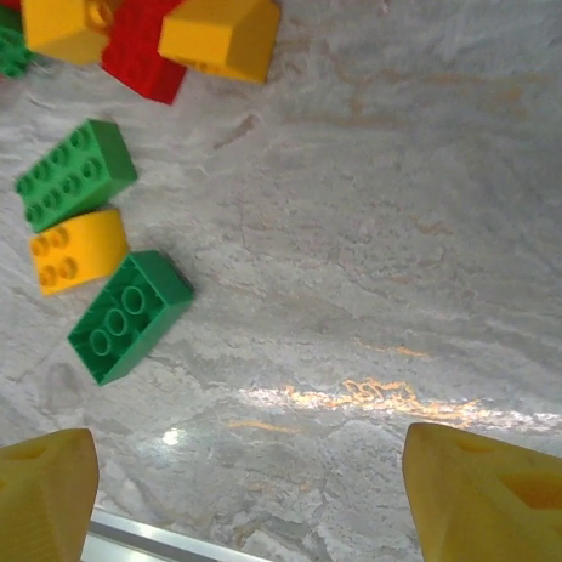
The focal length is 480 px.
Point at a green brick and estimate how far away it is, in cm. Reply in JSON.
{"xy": [131, 316], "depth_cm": 22.1}
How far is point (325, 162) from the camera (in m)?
0.185
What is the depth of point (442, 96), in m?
0.162
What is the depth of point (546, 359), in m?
0.156
